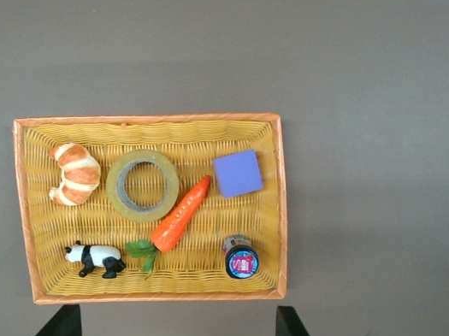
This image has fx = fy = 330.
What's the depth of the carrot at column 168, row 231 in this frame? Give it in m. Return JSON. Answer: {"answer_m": 0.525}
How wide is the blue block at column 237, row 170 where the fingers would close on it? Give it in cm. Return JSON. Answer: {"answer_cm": 6.4}
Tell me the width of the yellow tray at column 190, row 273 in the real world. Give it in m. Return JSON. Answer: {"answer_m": 0.277}
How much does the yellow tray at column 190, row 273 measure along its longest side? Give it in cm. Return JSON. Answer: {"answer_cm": 39.9}
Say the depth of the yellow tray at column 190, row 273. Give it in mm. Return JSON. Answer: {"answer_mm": 561}
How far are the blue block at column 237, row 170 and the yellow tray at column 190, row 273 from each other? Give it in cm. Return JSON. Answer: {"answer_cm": 19.5}
